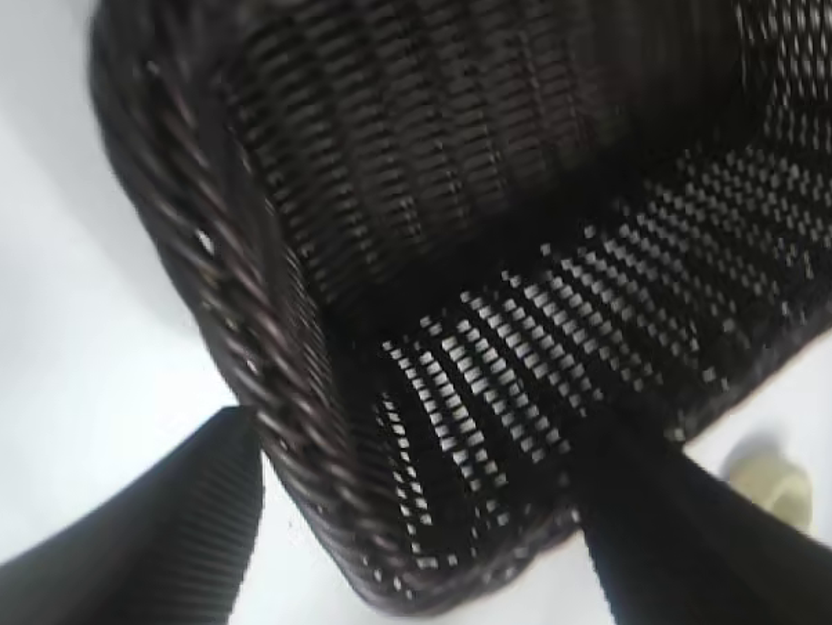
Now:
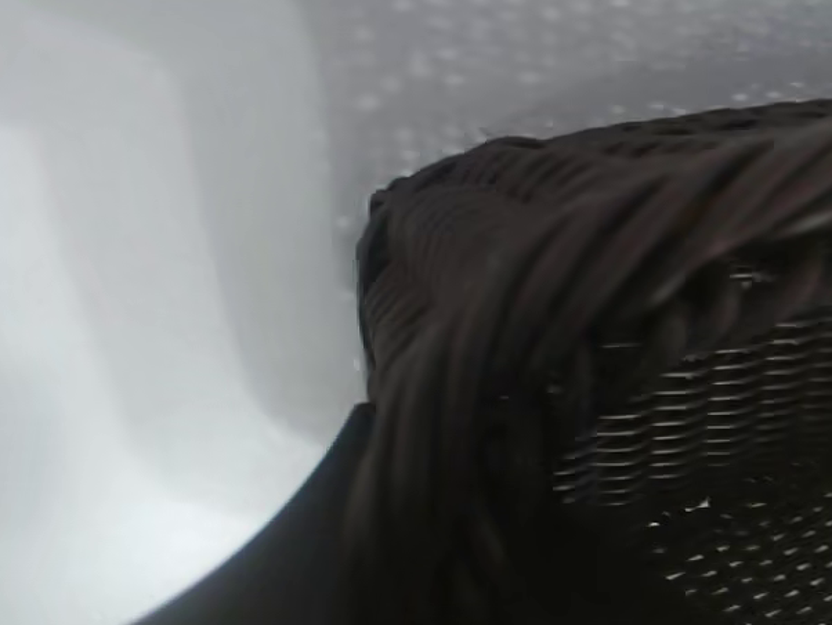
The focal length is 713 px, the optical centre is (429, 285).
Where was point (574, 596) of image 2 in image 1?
on the gripper
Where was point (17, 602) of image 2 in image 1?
[9, 475]
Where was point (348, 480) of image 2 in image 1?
on the gripper
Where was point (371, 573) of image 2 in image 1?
on the gripper
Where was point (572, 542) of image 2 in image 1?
on the gripper
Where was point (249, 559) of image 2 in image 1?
on the gripper
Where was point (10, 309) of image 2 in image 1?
out of view
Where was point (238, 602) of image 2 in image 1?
on the gripper
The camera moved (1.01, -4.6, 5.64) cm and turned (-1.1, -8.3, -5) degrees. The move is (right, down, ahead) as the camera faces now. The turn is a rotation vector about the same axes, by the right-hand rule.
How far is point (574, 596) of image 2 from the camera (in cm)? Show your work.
Match in image 1: it moves with the camera, so can't triangulate
Estimated depth ≈ 6.7 cm
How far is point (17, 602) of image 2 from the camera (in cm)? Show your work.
Match in image 1: (9, 475)
Lens distortion: small
Corrected for the turn = (9, 475) rotated by (1.1, 8.3, 5) degrees = (127, 417)
Shift in y = 417 − 602 = -185 px
Pixels from centre = 417 − 285 = 132 px
Depth = (focal length × move down − pixels from centre × move ahead) / shift = (713 × (-4.6) − 132 × 5.64) / (-185) = (-3279.8 − 744.48) / (-185) = -4024.28 / (-185) = 21.8 cm
